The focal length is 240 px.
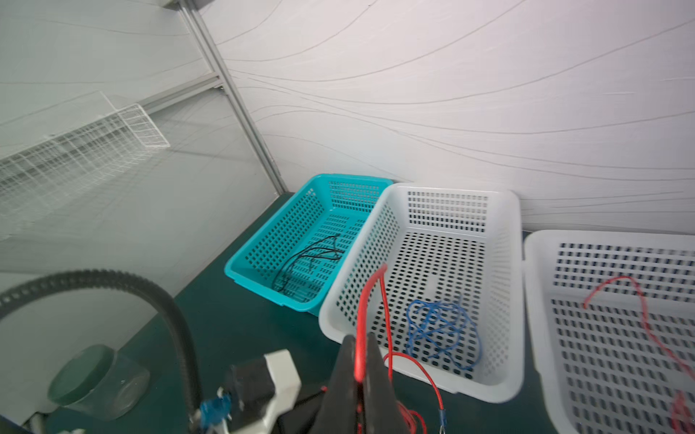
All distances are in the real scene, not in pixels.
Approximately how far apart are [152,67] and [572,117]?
2.844ft

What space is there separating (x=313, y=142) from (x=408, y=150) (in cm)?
28.5

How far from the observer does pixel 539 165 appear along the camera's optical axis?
439 millimetres

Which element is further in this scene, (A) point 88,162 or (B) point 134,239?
(B) point 134,239

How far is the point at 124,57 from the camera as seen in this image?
21.20 inches

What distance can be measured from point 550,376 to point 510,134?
0.345 meters

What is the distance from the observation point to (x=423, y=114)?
48.7 cm

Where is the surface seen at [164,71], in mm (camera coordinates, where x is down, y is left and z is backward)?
(-318, 483, -600)

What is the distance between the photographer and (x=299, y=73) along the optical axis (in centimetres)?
57.6

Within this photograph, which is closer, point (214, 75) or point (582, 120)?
point (582, 120)

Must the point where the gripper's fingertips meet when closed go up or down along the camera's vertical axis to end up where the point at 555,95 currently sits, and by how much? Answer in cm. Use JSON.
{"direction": "up", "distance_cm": 21.1}

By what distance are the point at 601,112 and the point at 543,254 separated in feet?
0.693

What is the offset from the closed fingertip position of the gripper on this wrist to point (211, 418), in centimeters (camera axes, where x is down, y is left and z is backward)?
(8.0, 9.8, -6.7)

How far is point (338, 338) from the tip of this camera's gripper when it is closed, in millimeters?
269

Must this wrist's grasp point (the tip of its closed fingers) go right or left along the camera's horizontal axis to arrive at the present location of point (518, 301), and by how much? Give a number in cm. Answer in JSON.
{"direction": "right", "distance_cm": 20.1}

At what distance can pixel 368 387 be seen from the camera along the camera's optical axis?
2.66 inches

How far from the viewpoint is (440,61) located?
0.414 m

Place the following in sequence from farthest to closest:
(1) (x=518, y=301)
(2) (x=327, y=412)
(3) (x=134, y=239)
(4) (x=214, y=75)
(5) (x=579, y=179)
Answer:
(4) (x=214, y=75) → (3) (x=134, y=239) → (5) (x=579, y=179) → (1) (x=518, y=301) → (2) (x=327, y=412)

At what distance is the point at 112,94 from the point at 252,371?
676 millimetres

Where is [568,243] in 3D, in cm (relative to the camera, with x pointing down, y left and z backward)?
(4.8, -30.9, -36.3)

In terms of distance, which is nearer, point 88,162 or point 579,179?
point 579,179

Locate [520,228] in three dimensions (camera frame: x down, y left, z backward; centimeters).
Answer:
(3.0, -25.7, -39.2)

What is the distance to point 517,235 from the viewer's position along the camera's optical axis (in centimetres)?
38.4

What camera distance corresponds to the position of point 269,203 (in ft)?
2.973

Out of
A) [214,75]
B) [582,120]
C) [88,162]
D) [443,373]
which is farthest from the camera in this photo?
[214,75]

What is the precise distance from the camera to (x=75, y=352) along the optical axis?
534mm

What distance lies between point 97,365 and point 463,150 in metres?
0.744
